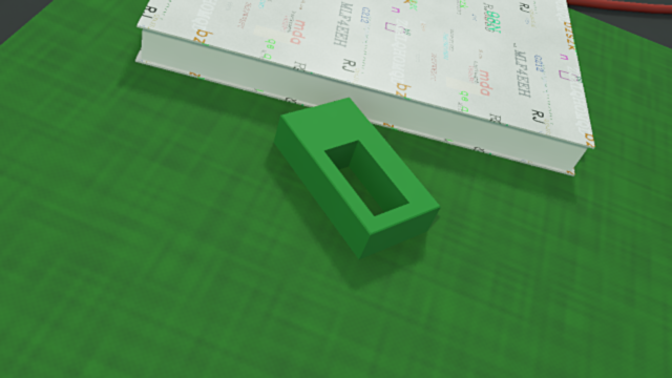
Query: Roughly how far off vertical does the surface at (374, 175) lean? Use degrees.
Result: 0 degrees
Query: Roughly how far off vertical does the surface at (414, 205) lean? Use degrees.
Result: 89 degrees
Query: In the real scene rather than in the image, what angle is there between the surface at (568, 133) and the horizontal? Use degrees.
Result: 1 degree
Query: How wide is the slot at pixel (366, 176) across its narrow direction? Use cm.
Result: 1.8 cm
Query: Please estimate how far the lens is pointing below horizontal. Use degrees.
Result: 47 degrees
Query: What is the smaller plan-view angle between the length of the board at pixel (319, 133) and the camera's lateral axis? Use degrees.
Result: 57 degrees
